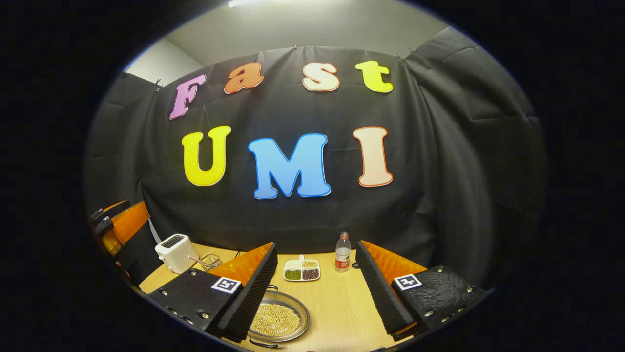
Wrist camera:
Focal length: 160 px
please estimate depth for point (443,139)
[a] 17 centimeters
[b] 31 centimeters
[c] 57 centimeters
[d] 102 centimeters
[c]
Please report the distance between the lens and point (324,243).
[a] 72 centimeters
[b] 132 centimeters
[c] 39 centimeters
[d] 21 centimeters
[a]
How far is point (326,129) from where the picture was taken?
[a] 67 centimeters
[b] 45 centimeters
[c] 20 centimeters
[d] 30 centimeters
[a]
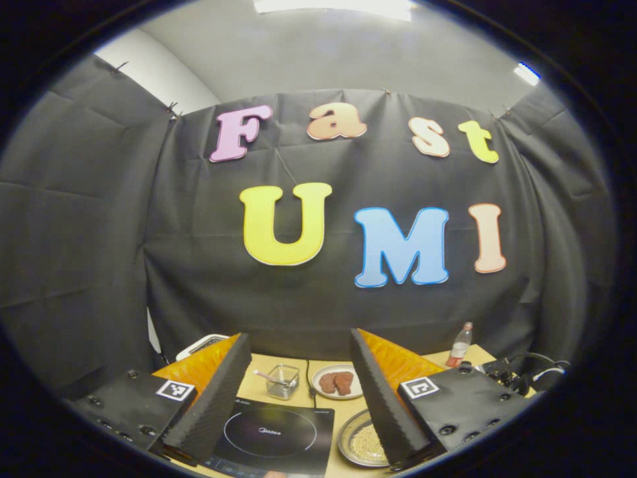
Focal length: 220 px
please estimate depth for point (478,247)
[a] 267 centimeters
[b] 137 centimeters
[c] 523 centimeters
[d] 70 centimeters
[d]
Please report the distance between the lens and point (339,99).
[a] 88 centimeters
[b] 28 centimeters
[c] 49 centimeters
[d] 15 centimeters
[a]
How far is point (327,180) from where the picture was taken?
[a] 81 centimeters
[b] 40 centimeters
[a]
